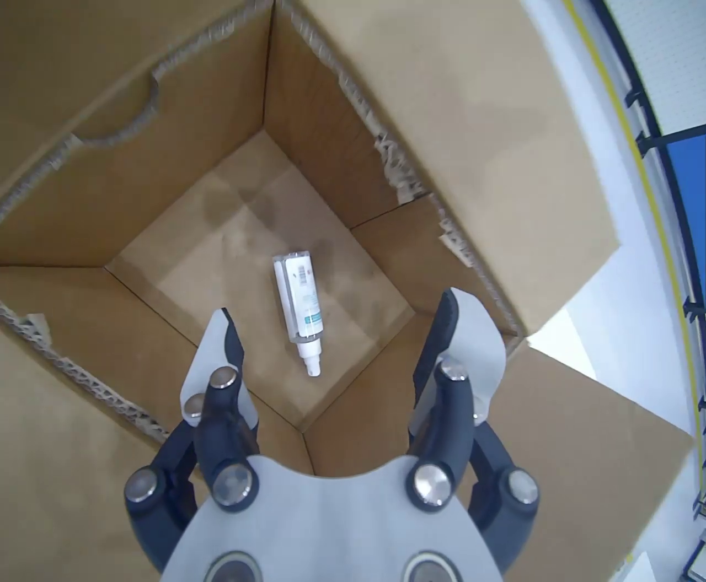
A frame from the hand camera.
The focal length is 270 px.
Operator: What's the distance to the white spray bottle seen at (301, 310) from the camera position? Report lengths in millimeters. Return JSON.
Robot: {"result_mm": 280}
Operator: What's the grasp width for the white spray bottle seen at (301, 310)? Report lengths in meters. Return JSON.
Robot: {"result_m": 0.039}
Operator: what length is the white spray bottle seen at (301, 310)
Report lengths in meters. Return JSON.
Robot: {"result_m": 0.140}
